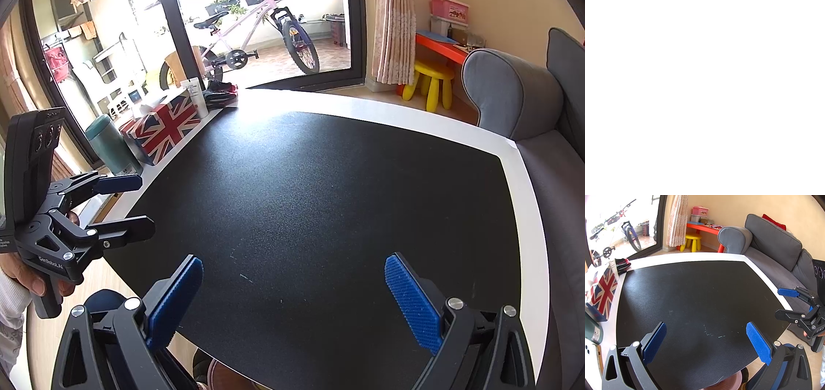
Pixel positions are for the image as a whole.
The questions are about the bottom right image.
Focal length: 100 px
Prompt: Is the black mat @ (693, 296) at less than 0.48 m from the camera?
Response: Yes.

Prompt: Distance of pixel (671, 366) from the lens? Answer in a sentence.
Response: The range from the camera to pixel (671, 366) is 0.153 m.

